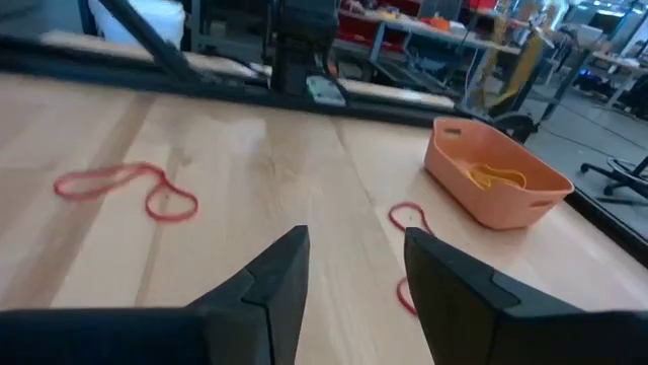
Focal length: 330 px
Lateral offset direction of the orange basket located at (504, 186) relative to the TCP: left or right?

right

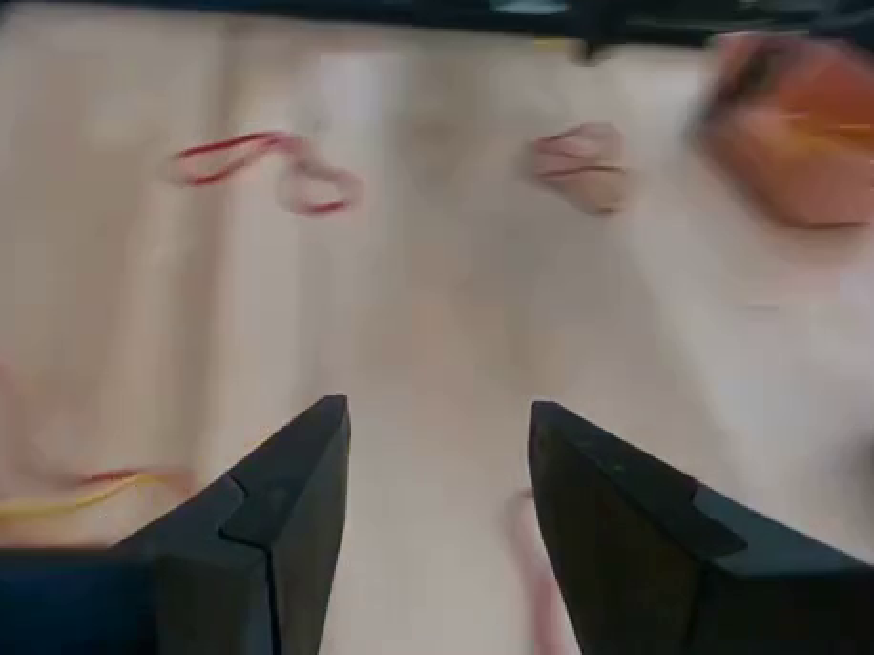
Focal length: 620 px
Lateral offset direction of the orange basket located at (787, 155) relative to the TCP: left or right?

right

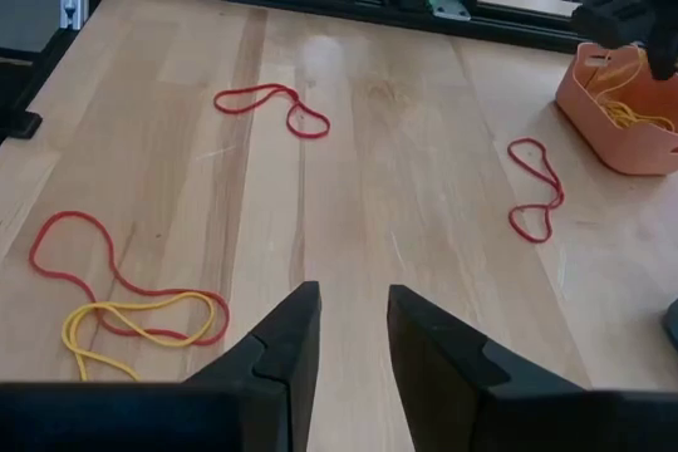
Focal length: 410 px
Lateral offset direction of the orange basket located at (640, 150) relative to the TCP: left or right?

right

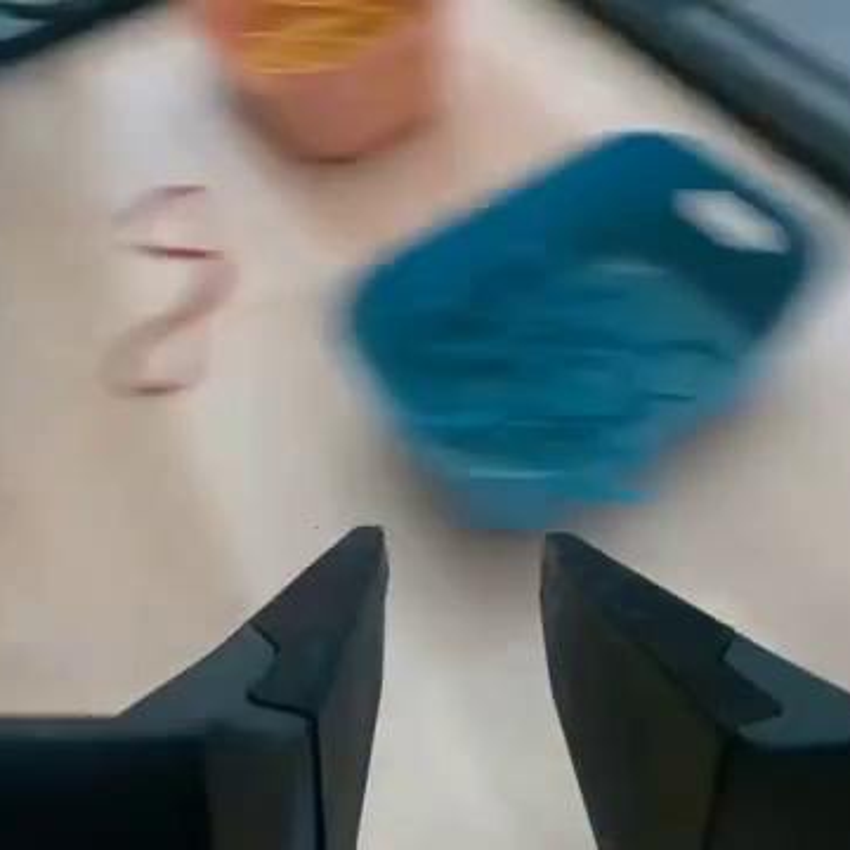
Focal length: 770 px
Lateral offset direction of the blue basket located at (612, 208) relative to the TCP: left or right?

right

